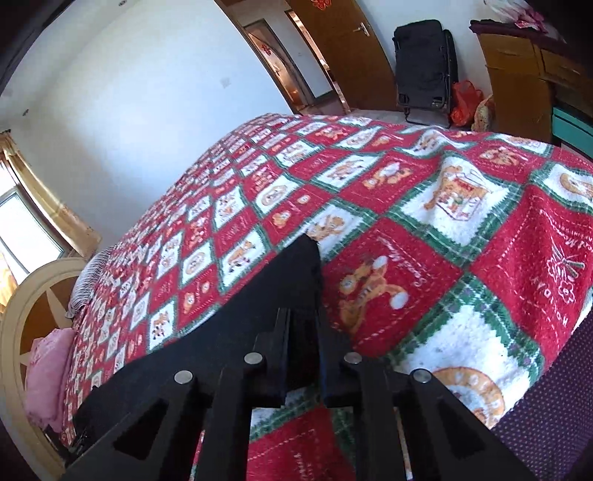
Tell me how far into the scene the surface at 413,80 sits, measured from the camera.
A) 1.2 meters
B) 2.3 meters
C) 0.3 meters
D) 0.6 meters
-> A)
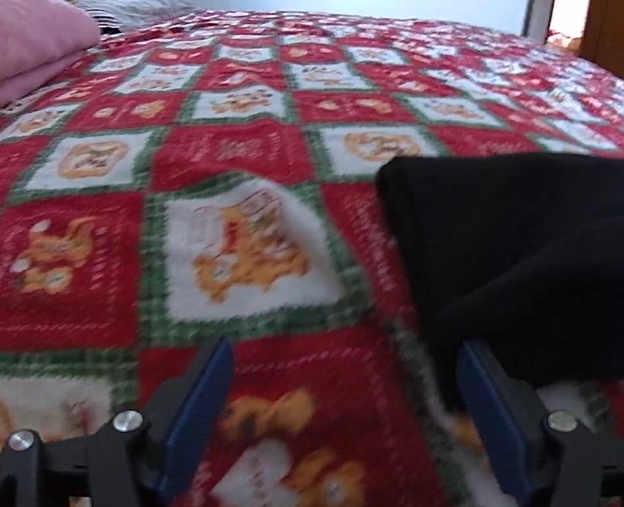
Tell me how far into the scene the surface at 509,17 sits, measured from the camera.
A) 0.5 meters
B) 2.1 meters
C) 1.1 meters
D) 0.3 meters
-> B)
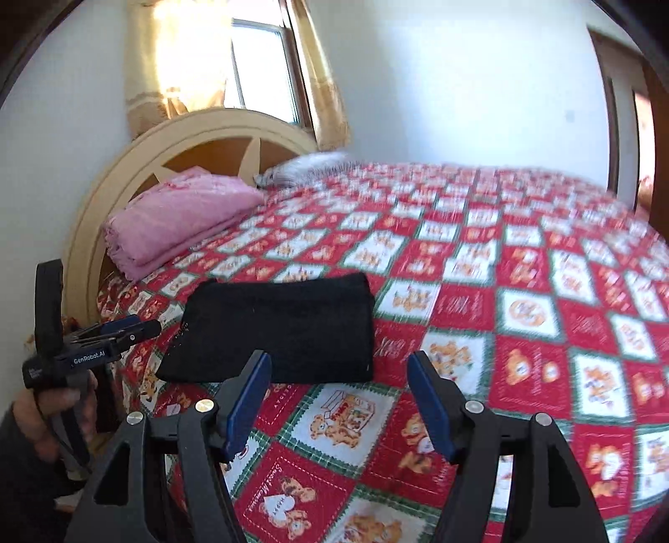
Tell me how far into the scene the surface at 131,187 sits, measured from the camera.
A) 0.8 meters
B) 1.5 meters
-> A)
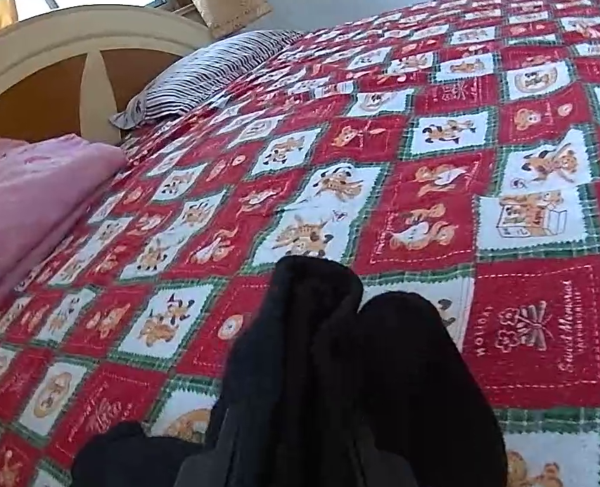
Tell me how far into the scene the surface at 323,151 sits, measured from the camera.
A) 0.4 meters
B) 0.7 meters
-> A)
